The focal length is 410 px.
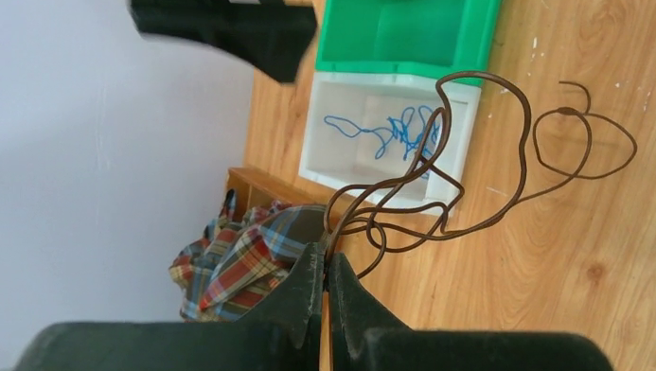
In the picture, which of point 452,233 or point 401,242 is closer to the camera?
point 452,233

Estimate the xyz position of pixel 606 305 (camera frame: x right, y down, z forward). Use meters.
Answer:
(0.213, 0.092, 0.305)

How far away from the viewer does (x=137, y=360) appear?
32mm

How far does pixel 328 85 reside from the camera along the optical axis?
469 mm

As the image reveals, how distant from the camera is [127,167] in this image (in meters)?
0.639

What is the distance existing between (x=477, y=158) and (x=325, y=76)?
0.184m

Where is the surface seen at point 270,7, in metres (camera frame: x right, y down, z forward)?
(-0.034, -0.104, 0.243)

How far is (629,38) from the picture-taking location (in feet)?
0.994

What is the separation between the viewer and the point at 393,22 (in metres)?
0.481

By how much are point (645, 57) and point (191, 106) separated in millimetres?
596

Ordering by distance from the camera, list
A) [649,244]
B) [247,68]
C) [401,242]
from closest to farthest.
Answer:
[649,244] < [401,242] < [247,68]

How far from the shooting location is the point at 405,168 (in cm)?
45.9

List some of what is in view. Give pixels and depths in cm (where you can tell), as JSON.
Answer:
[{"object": "dark brown cable", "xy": [488, 145]}, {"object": "plaid cloth", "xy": [232, 248], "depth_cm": 49.6}, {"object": "blue cable", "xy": [393, 135]}]

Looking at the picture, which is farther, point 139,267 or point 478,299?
point 139,267

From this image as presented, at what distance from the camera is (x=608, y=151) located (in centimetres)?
31.0

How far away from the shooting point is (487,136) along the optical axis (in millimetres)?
386

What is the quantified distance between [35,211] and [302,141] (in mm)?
395

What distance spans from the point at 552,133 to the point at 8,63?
2.082 ft
